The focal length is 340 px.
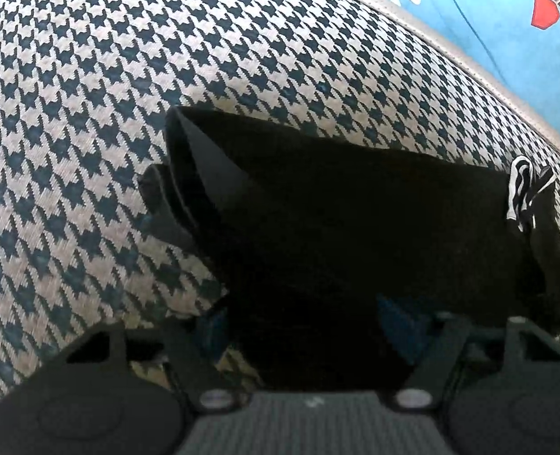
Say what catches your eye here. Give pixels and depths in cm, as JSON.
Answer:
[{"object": "striped drawstring", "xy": [523, 193], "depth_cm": 26.7}, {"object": "houndstooth cushion", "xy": [128, 70], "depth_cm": 20.2}, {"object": "blue printed sheet", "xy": [487, 2], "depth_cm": 29.8}, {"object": "black garment", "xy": [373, 226], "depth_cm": 20.7}]

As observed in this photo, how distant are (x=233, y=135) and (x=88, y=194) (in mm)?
94

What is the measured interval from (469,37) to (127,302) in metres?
0.481

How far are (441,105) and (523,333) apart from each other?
0.949ft

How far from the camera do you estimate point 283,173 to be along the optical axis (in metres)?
0.200

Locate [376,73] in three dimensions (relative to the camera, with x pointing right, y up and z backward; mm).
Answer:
(87, 144, -279)

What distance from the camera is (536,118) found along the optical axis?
1.282ft

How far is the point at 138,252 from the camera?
6.70 inches

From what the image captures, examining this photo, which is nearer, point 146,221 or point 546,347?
point 546,347

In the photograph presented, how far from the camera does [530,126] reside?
390 mm

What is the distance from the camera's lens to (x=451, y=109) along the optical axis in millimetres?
304

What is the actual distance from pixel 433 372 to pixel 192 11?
294 mm

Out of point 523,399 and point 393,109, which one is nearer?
point 523,399

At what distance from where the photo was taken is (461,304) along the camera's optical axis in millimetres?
196

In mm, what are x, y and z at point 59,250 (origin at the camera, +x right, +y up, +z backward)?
(-121, -13, -154)

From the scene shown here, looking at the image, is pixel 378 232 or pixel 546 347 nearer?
pixel 546 347

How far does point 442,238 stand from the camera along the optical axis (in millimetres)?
224

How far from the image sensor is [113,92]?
0.194m
